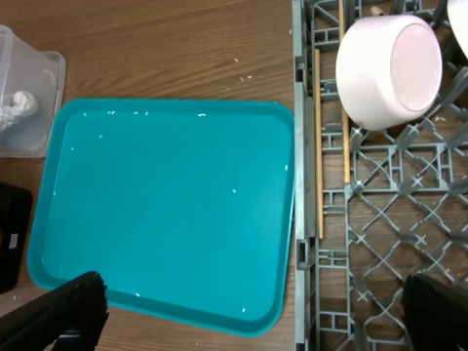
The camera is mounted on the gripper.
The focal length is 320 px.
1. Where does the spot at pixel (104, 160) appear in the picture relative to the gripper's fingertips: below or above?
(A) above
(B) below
(A) above
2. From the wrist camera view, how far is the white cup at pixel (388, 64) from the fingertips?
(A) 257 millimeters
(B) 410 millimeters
(A) 257 millimeters
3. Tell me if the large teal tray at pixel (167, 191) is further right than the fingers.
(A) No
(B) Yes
(A) No
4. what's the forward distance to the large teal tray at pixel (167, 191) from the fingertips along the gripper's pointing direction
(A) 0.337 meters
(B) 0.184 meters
(A) 0.337 meters
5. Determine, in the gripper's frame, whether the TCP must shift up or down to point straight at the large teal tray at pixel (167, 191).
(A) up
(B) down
(B) down
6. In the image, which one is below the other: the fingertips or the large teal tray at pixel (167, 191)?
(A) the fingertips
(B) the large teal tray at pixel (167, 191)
(A) the fingertips
